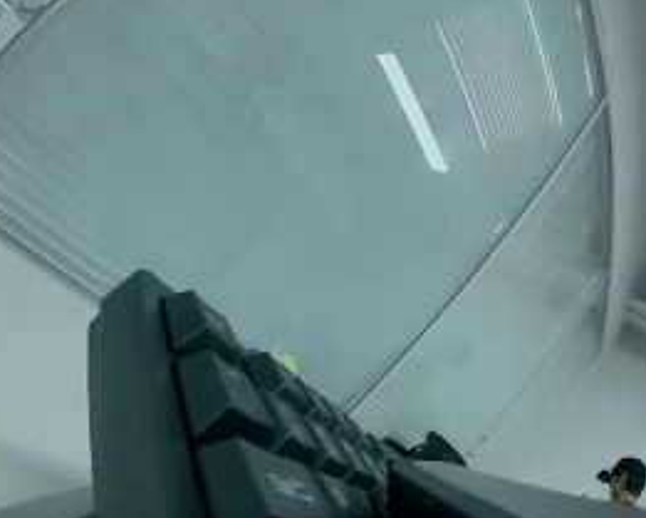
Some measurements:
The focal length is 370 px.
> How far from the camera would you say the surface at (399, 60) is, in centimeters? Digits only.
69.1
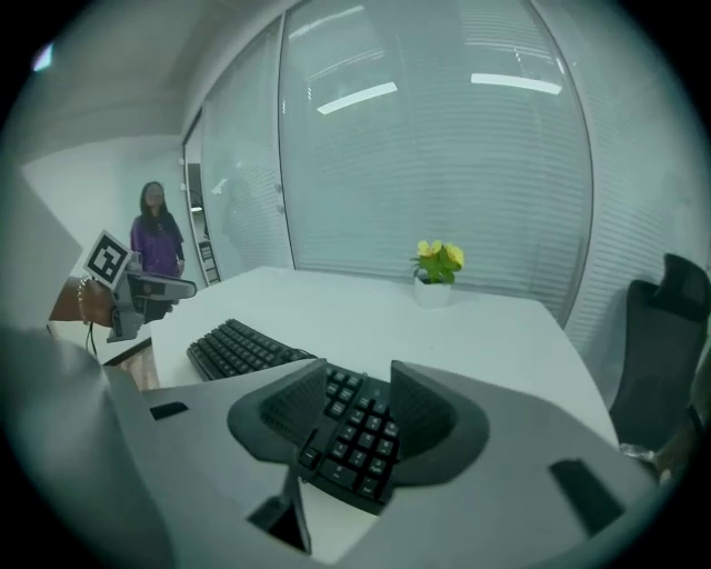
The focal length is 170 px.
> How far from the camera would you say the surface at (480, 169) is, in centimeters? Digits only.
32.8
